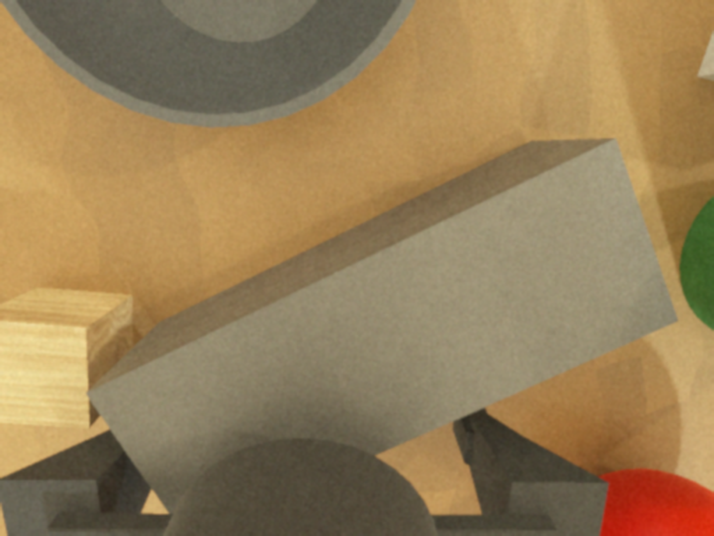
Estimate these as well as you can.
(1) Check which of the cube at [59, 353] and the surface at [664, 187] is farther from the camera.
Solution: The surface at [664, 187]
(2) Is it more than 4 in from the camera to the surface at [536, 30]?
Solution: Yes
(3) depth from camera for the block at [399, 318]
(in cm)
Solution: 12.0 cm
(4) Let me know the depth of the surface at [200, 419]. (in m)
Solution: 0.125 m
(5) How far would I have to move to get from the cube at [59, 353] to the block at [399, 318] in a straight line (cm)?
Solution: 9.8 cm
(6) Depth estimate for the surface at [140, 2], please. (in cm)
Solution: 14.1 cm
